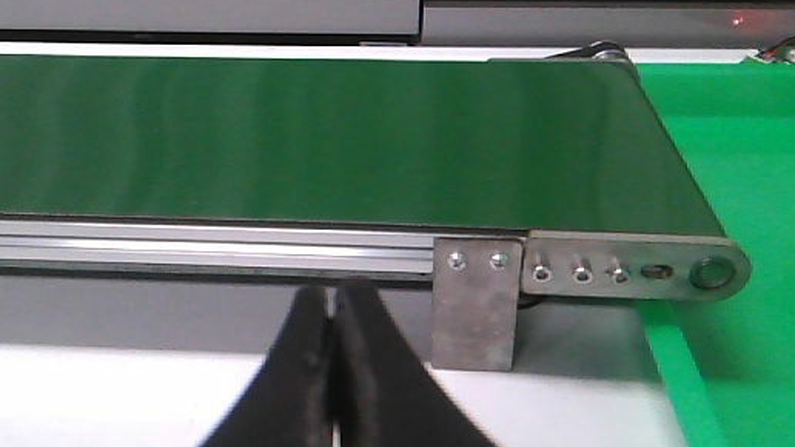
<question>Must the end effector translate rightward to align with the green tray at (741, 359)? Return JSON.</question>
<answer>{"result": true}</answer>
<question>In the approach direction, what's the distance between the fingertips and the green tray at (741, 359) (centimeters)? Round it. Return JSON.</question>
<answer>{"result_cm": 17}</answer>
